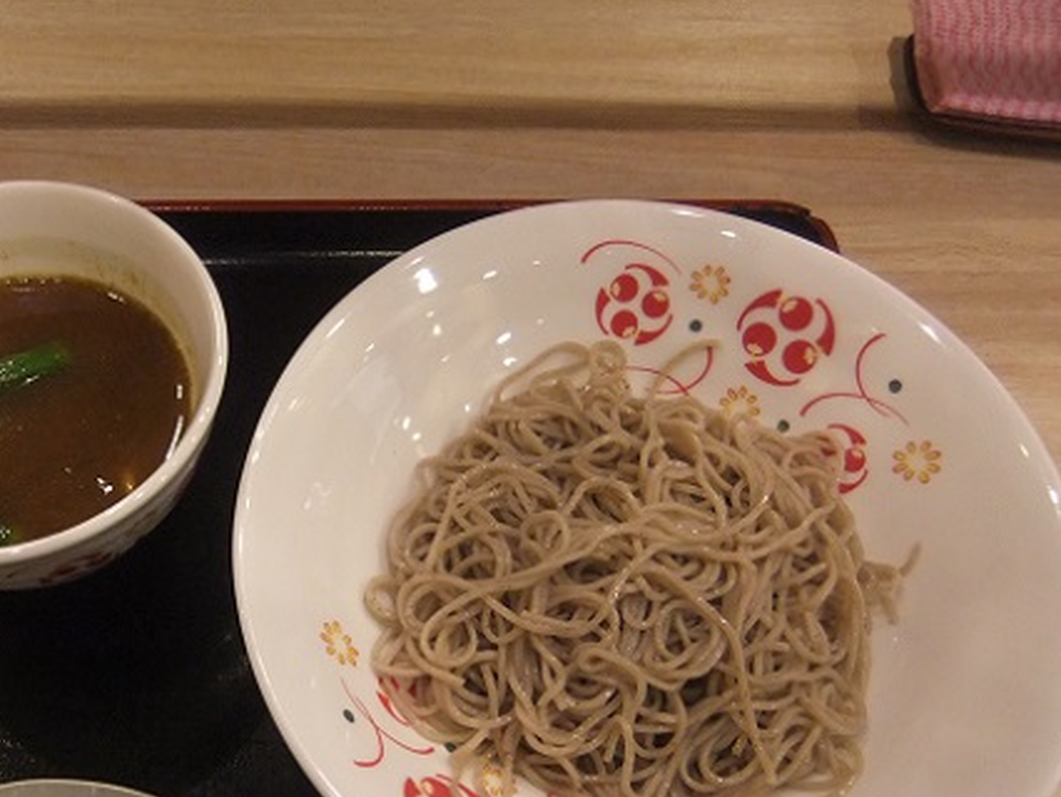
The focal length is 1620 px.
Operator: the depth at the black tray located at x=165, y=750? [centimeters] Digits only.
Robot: 47.2
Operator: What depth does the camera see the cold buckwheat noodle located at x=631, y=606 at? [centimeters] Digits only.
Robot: 46.9
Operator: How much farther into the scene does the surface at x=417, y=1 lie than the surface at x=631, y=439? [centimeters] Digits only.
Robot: 13.9
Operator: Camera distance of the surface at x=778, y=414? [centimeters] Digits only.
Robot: 50.2
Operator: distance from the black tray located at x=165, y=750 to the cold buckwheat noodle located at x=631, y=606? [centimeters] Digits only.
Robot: 14.2
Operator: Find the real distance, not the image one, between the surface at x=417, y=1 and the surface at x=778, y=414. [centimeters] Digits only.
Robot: 24.0
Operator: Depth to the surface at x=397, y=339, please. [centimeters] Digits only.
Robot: 48.6
